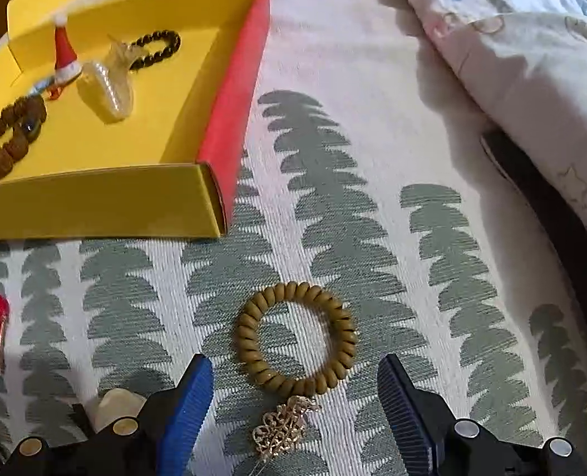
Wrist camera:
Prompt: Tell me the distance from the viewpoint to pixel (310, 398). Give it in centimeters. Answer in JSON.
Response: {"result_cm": 14.6}

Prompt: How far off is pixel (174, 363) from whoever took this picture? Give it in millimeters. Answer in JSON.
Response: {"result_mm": 155}

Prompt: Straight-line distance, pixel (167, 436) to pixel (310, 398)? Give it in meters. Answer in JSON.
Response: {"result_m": 0.090}

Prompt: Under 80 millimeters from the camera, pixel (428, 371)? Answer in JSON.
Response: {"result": false}

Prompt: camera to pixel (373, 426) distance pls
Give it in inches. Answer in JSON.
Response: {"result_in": 5.6}

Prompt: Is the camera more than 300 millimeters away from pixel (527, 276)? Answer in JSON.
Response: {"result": false}

